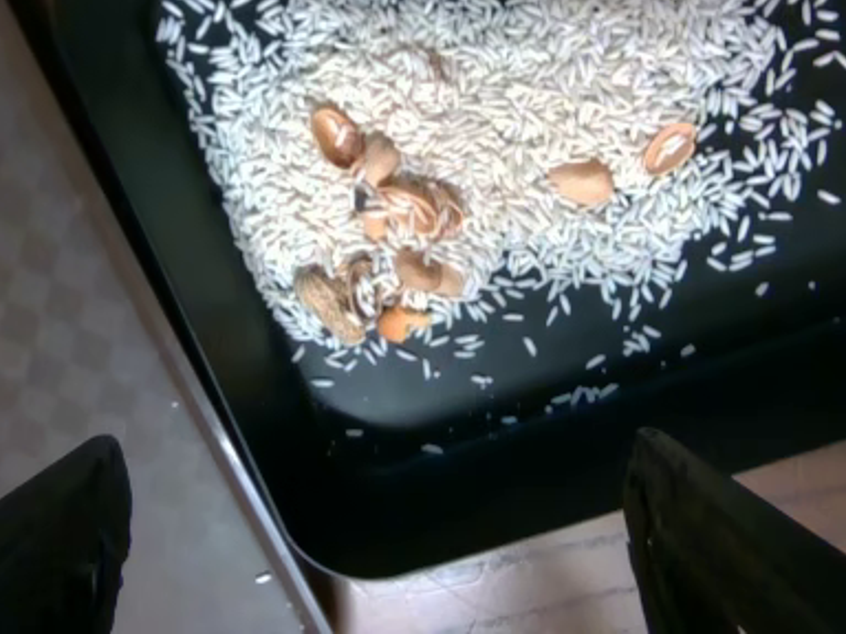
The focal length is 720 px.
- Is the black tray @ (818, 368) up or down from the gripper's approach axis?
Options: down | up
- down
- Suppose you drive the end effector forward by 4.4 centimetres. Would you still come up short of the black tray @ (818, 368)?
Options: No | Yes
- Yes
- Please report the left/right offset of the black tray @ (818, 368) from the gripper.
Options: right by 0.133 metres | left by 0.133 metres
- right by 0.133 metres
